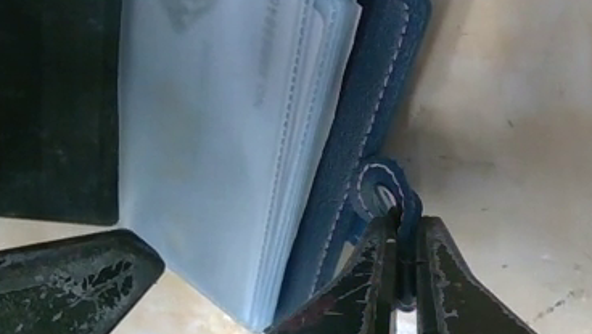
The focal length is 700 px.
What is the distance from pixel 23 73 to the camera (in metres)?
0.17

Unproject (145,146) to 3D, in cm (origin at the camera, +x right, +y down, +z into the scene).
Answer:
(-3.5, -0.5, 17.6)

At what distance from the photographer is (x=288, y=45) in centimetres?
13.7

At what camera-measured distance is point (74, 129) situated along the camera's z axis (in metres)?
0.18

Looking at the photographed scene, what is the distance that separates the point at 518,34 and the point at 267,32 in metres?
0.05

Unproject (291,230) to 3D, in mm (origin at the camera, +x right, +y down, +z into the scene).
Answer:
(0, 14, 159)

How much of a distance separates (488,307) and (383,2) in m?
0.07

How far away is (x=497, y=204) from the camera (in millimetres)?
147

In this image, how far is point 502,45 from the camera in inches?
5.17

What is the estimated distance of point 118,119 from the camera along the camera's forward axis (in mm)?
179

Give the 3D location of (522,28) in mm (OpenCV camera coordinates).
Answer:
(43, -27, 128)

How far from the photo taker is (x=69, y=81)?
174mm

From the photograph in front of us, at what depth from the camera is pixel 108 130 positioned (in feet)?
0.59

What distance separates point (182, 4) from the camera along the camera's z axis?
15.1cm

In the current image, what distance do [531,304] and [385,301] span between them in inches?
2.78

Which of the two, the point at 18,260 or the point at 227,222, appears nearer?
the point at 18,260

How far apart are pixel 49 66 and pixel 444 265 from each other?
0.358 feet

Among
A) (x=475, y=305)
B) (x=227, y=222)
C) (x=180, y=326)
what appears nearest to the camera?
(x=475, y=305)

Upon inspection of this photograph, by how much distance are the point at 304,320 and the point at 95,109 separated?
10.4cm

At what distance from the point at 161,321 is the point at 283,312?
2.82 inches

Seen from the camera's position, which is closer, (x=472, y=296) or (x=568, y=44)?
(x=472, y=296)

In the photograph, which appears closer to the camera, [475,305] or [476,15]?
[475,305]

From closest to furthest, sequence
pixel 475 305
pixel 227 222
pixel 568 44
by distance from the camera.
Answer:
1. pixel 475 305
2. pixel 568 44
3. pixel 227 222
